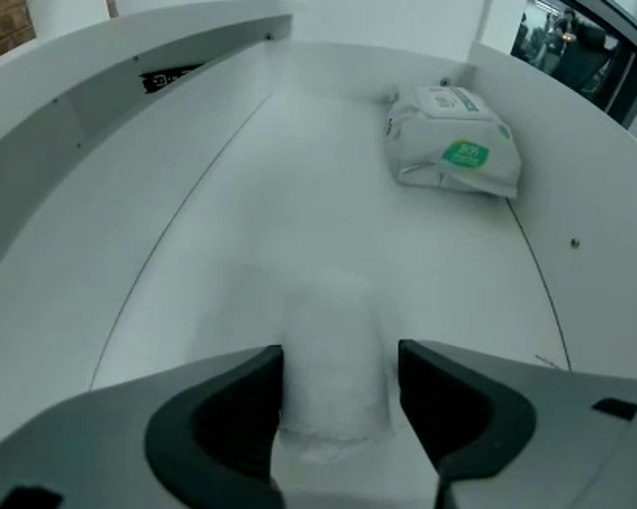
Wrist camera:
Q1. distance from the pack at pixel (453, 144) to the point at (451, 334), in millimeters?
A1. 148 mm

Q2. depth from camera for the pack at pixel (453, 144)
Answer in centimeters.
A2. 16.4 cm

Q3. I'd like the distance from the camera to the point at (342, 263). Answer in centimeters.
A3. 15.5 cm

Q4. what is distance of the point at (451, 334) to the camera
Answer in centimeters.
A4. 12.6 cm

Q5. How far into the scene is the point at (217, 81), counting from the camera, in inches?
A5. 7.1 in

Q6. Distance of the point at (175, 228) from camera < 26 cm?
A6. yes

